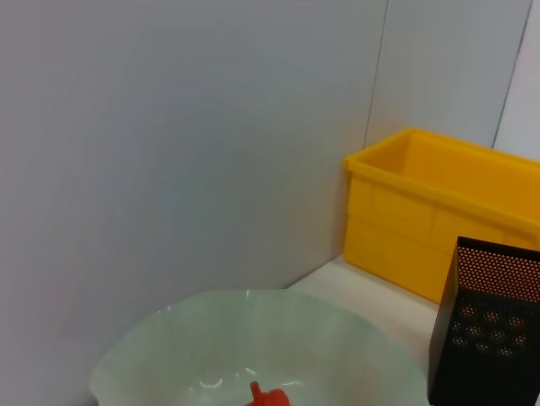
What depth would a depth sensor at the camera report for point x=443, y=233? Measure in cm.
50.2
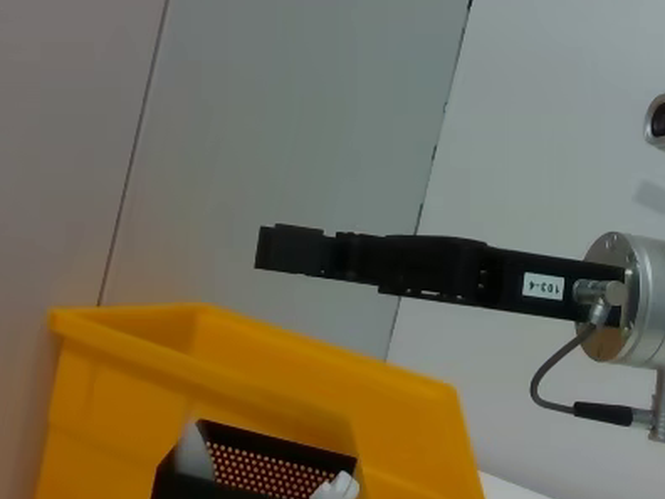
What depth would a depth sensor at the camera report for point x=168, y=266? Measure in cm.
63.2
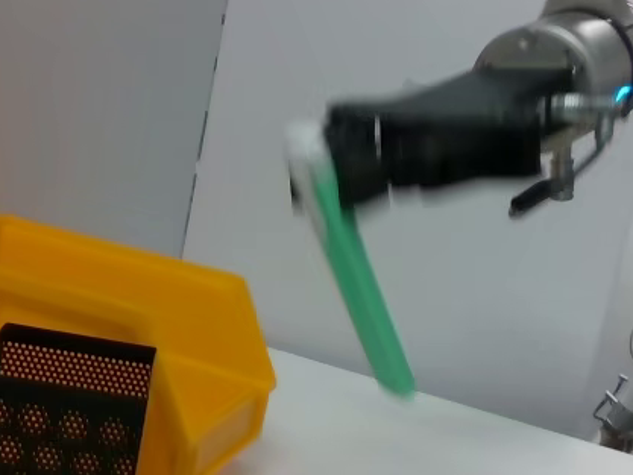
What depth would a depth sensor at the camera report for point x=190, y=204? Measure in cm.
91.7
